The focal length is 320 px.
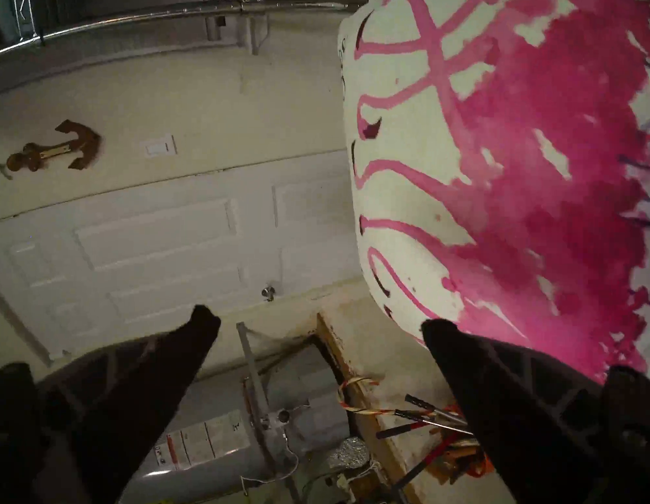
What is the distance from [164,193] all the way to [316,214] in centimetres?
66.7

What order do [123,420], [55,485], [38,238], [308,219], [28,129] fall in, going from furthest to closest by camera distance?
[308,219] → [38,238] → [28,129] → [123,420] → [55,485]

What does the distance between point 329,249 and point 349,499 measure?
1.266m

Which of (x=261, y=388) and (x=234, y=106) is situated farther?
(x=261, y=388)

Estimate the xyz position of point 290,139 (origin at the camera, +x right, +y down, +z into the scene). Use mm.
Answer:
(-128, -429, 1186)

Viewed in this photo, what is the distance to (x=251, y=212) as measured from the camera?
1351 millimetres

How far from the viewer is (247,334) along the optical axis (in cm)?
179.1

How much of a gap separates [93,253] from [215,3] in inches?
44.12

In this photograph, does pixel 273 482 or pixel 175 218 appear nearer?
pixel 175 218

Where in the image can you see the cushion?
(513,150)

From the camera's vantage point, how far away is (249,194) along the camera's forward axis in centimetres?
128.8

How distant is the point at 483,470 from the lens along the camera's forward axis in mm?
1131

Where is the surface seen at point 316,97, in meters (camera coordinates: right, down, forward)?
(-0.028, -0.564, 1.119)

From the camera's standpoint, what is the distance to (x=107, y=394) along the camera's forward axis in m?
0.063

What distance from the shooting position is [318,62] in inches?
41.05

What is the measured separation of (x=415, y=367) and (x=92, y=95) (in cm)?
176.6

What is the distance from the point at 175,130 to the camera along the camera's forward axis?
99.5 cm

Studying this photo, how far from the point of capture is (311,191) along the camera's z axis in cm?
140.2
